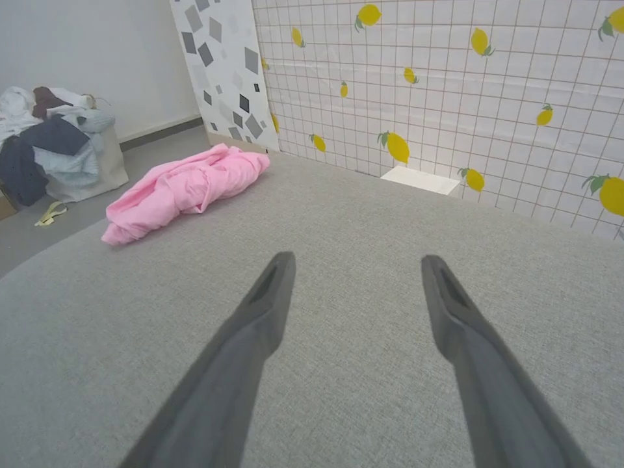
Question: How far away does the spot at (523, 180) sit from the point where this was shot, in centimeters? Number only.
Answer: 78.5

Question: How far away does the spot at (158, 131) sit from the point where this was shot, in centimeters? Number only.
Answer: 191.0

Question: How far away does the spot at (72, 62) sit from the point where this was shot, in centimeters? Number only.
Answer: 153.6

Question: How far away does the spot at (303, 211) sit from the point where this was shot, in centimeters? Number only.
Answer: 43.0

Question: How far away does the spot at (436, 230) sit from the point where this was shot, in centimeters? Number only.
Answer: 36.5

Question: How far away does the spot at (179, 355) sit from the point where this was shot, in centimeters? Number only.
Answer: 28.4

